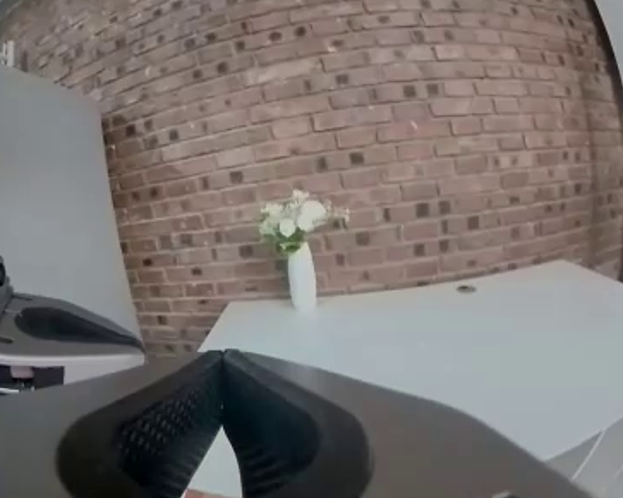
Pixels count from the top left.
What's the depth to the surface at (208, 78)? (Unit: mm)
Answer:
roughly 652 mm
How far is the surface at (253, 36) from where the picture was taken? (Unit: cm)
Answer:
roughly 63.3 cm
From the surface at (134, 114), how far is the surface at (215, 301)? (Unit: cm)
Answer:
roughly 69.6 cm
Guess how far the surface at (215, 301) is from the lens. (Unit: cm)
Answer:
roughly 81.5 cm
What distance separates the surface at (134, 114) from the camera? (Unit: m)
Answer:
roughly 0.654 m
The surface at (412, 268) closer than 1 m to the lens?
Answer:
yes
